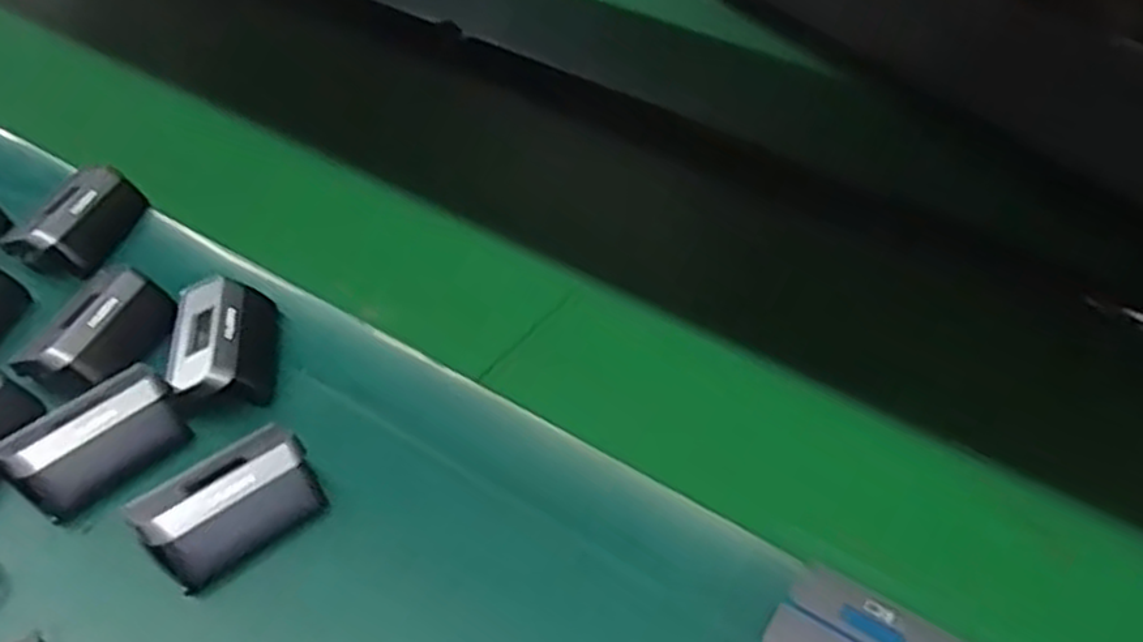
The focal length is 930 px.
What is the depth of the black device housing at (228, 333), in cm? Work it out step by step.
Edges: (216, 275), (216, 395)
Actual span ≈ 6.0 cm
Span in the image = 395 − 275 = 120 px
Distance from the camera = focal length × actual span / span in the image = 930 × 6.0 / 120 = 46.5 cm
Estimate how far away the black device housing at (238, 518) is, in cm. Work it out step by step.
Edges: (150, 554), (307, 460)
Actual span ≈ 7.9 cm
Span in the image = √((307 − 150)² + (554 − 460)²) = 183 px
Distance from the camera = focal length × actual span / span in the image = 930 × 7.9 / 183 = 40.1 cm
